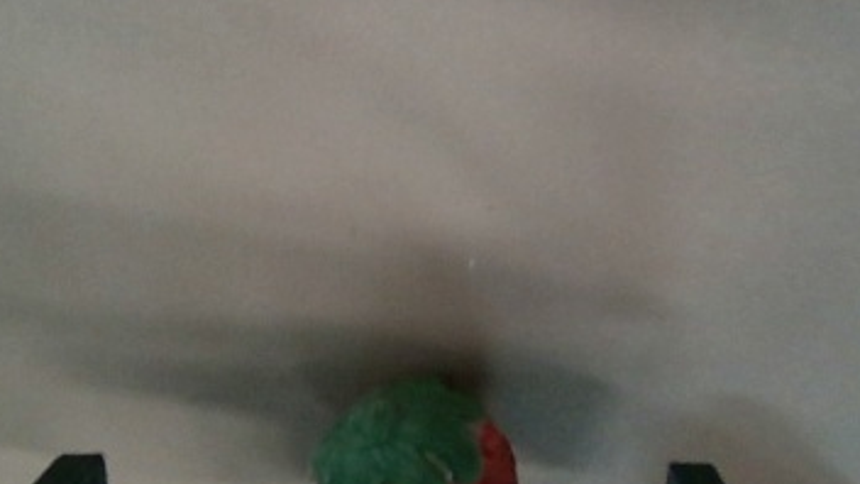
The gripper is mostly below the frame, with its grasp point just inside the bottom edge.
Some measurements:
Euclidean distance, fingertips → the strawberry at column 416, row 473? 28 millimeters
